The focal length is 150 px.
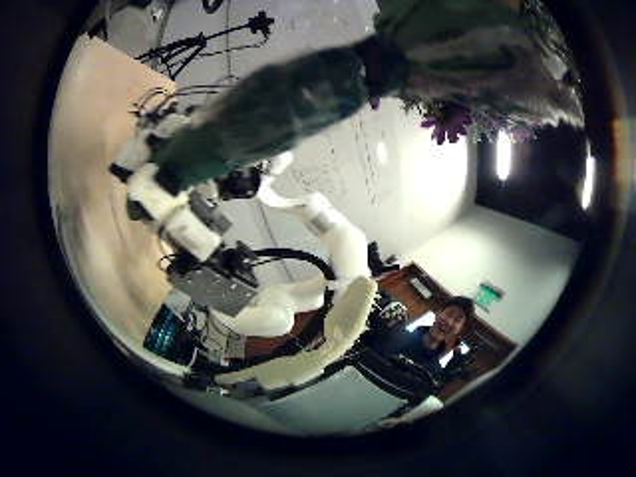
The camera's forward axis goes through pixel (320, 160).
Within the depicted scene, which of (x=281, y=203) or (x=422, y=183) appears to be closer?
(x=281, y=203)

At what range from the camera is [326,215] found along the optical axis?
1.143 feet

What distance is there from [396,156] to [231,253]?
1.265m

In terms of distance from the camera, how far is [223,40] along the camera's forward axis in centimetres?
86.8

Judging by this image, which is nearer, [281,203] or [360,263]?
[360,263]

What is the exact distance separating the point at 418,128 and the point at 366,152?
57.5 cm

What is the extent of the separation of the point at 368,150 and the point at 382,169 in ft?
0.659

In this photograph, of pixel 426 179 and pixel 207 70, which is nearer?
pixel 207 70

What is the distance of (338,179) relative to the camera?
1.083 meters

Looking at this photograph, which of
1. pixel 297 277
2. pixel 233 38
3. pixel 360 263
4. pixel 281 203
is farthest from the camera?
pixel 297 277

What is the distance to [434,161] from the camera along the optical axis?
1.228 metres

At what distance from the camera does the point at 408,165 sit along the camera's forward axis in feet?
3.861

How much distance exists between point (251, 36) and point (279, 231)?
1586 millimetres

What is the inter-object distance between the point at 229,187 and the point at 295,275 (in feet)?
4.622

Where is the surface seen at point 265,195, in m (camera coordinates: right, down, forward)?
(-0.134, 0.085, 0.349)

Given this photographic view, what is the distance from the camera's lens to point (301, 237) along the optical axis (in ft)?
3.724

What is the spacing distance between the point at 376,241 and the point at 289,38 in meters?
1.846

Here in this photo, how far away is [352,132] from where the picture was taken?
42.59 inches

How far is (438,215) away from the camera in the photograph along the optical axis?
1.297 m

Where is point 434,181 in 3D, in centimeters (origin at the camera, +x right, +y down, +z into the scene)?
(111.9, 20.4, 124.5)

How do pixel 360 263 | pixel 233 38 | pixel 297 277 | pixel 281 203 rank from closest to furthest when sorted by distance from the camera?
pixel 360 263
pixel 281 203
pixel 233 38
pixel 297 277

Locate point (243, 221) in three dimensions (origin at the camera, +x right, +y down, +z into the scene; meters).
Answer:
(-0.607, 0.479, 1.058)

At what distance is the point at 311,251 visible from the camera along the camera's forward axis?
115.6cm
